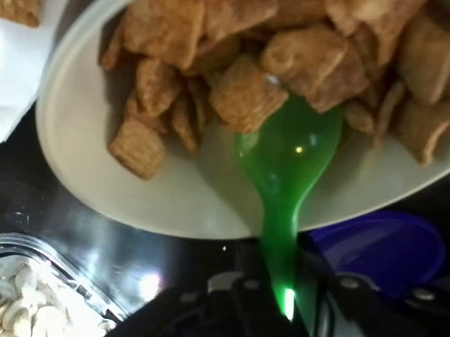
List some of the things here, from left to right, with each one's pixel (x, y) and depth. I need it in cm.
1. brown cereal square: [137, 146]; 13.3 cm
2. brown cereal square: [244, 97]; 12.6 cm
3. brown cereal square: [302, 58]; 11.4 cm
4. brown cereal square: [348, 80]; 11.9 cm

